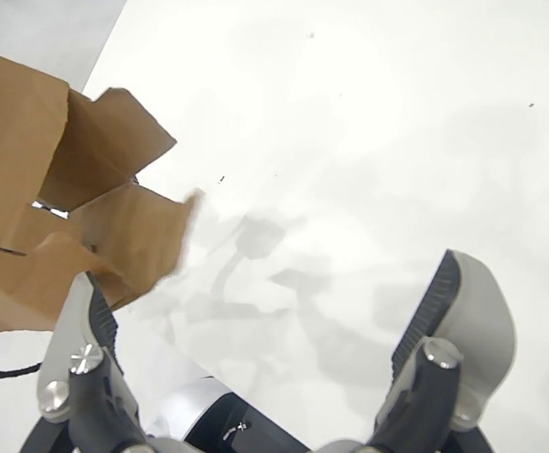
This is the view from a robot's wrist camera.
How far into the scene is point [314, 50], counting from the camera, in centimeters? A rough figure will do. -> Its depth is about 41 centimeters.
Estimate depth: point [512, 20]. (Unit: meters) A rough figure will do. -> Maybe 0.31 meters.
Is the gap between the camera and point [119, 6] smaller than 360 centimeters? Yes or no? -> Yes
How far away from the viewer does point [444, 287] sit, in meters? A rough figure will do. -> Somewhere near 0.09 meters.
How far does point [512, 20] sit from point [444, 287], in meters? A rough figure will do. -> Somewhere around 0.35 meters.
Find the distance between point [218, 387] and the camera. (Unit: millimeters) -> The camera is 717 millimeters from point [218, 387].
